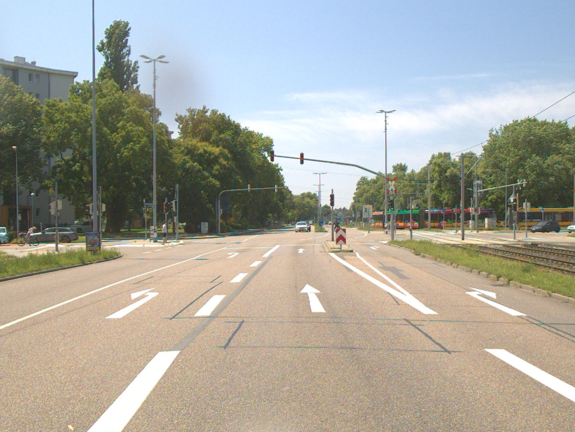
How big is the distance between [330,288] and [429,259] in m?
13.7

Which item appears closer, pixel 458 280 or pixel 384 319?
pixel 384 319

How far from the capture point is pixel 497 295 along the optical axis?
13995 mm

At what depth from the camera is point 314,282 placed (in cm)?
1645

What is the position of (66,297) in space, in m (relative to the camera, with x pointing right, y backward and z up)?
(-4.92, -14.05, -1.74)

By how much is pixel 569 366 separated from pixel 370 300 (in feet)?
19.3

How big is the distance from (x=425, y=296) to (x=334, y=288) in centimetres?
227

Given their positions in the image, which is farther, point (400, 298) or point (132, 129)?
point (132, 129)

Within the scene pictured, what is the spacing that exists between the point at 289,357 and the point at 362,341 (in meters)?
1.39

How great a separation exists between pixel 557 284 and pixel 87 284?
12171 millimetres

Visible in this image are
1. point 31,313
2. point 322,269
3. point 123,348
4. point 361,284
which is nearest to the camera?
point 123,348

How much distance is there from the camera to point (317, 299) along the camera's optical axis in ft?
41.4

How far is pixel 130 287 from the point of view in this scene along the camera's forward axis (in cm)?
1581

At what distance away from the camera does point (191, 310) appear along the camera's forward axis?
11.3m

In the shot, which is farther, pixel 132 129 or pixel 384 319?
pixel 132 129

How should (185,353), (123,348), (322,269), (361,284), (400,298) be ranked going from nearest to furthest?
(185,353)
(123,348)
(400,298)
(361,284)
(322,269)

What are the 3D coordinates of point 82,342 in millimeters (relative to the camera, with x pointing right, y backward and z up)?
(-2777, -8528, -1626)

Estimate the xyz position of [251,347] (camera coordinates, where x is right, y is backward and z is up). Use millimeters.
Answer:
(-445, -7835, -1561)

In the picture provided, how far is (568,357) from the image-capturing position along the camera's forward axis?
289 inches

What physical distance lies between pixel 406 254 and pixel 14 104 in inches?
2196

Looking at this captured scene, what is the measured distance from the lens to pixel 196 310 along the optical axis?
1134cm

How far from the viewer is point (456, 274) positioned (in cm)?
1975

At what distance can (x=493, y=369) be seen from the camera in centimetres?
682
